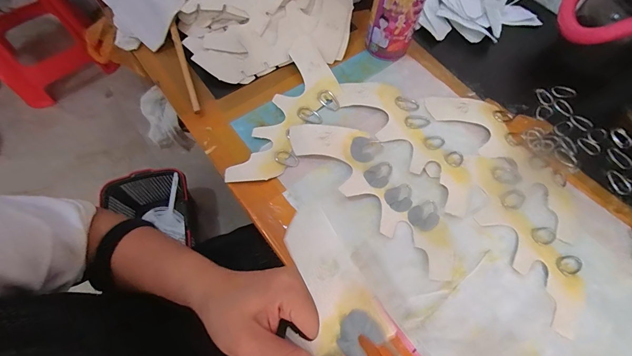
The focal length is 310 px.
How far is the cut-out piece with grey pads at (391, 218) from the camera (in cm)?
35.7
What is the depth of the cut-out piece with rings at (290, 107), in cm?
39.5
